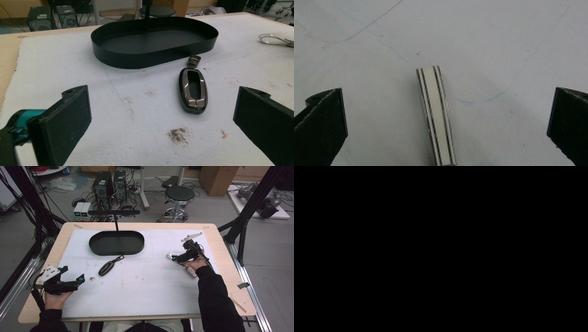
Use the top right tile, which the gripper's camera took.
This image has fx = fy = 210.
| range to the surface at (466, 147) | 15.3 cm |
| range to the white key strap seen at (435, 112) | 15.8 cm |
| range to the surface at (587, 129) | 7.9 cm |
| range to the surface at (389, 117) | 15.7 cm |
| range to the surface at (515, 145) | 15.7 cm |
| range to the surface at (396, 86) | 16.9 cm |
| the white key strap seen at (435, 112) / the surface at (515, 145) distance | 6.2 cm |
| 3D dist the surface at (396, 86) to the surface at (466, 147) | 7.0 cm |
